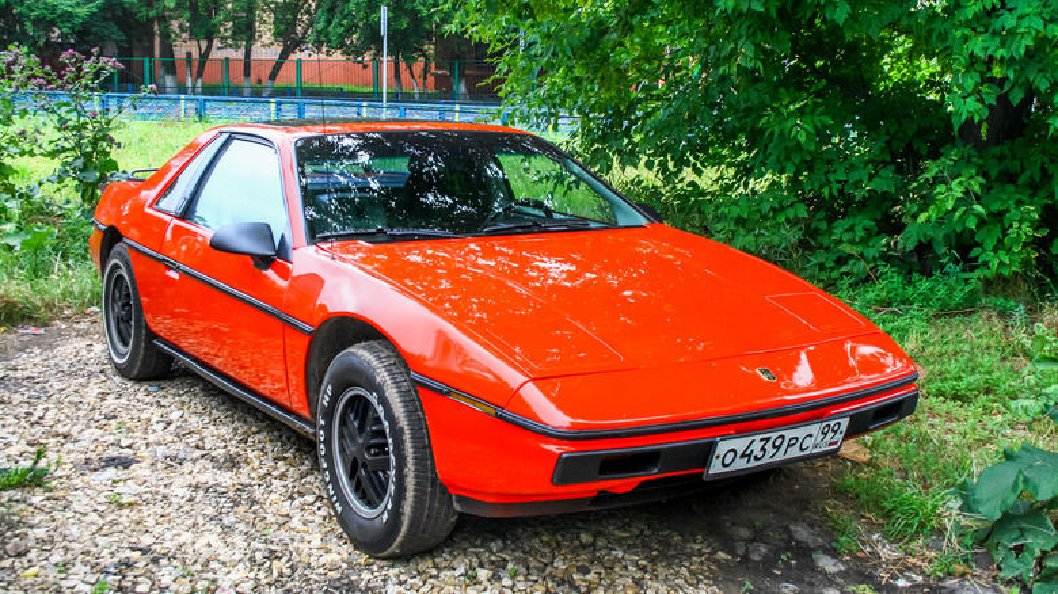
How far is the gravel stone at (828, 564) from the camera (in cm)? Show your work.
Edge pixels: (812, 554), (844, 569)
True span ≈ 12.1 cm
Apparent span = √((844 − 812)² + (569 − 554)²) = 35 px
Focal length ≈ 900 px
Distance from the camera = focal length × true span ÷ apparent span = 900 × 12.1 ÷ 35 = 311.1 cm
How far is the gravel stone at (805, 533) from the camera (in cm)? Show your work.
Edge pixels: (790, 523), (825, 546)
True span ≈ 15.1 cm
Apparent span = √((825 − 790)² + (546 − 523)²) = 42 px
Distance from the camera = focal length × true span ÷ apparent span = 900 × 15.1 ÷ 42 = 323.6 cm
